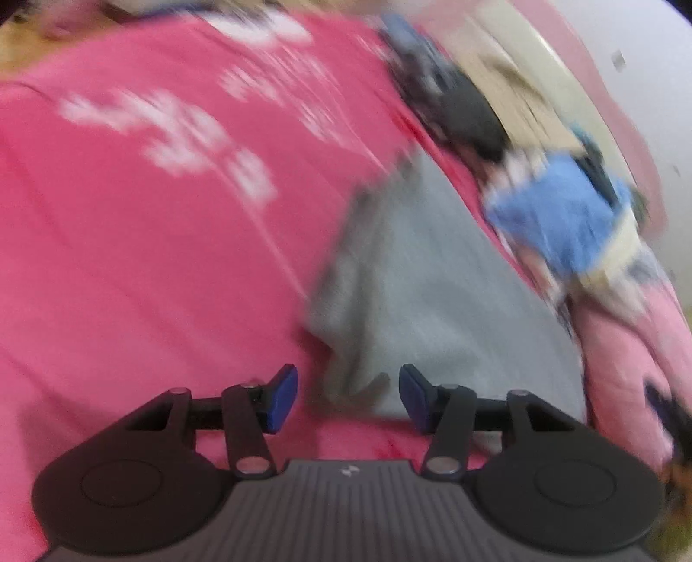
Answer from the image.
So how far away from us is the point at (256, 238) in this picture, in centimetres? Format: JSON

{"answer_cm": 21.3}

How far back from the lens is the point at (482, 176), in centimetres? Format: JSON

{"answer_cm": 50.0}

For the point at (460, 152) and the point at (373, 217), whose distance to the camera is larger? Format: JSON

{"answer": "point at (460, 152)"}

